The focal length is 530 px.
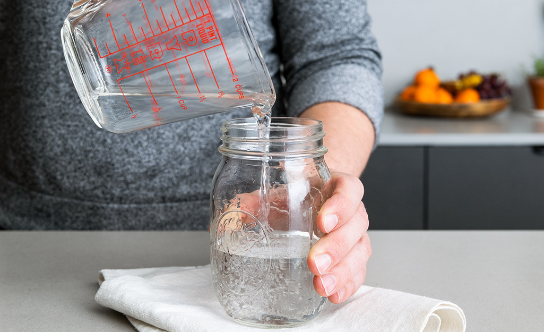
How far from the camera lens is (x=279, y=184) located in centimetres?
55

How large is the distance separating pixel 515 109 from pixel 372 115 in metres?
1.73

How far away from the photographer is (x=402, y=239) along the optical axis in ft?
2.87

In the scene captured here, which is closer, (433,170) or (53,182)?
(53,182)

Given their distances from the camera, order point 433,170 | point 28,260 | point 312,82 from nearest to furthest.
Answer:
point 28,260 → point 312,82 → point 433,170

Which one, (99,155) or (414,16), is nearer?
(99,155)

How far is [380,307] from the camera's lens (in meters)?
0.58

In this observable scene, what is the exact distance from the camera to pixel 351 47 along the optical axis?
3.29 ft

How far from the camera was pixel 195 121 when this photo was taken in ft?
3.31

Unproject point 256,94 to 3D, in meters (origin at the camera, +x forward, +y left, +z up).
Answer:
(0.54, 0.02, 0.07)

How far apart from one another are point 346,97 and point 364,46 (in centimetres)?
16

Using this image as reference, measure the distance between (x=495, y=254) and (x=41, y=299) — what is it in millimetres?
636

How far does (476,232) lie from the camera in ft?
2.99

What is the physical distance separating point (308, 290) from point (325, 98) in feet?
1.48

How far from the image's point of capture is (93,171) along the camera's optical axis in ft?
3.35

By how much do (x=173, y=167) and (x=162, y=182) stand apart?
0.13 feet

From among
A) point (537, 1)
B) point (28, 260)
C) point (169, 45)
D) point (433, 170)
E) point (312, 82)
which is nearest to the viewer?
point (169, 45)

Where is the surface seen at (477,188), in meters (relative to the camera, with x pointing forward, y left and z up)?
(1.77, -0.68, -0.07)

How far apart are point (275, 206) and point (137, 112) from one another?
7.0 inches

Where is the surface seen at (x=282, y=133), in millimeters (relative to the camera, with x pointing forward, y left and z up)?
(546, -11, 33)

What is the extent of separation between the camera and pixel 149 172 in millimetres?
1029

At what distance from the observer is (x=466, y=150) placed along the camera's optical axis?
5.72ft

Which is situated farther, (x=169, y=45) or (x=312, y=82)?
(x=312, y=82)
